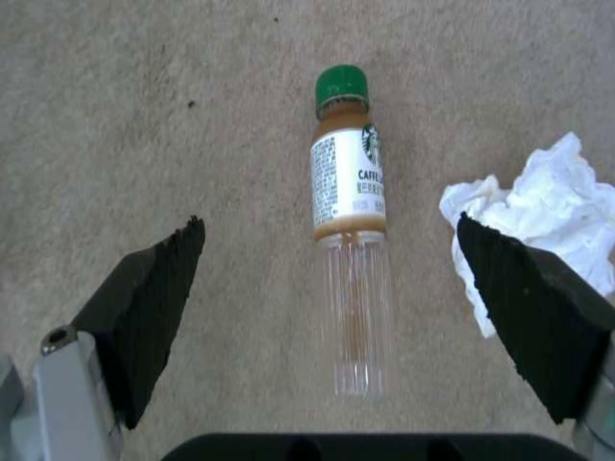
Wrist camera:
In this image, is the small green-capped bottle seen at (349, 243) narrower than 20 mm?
no

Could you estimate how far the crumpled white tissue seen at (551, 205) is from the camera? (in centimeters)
about 20.5 cm

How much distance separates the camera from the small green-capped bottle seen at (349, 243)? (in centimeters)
about 20.7 cm

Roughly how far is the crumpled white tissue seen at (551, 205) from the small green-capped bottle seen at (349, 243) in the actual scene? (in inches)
about 5.3 in

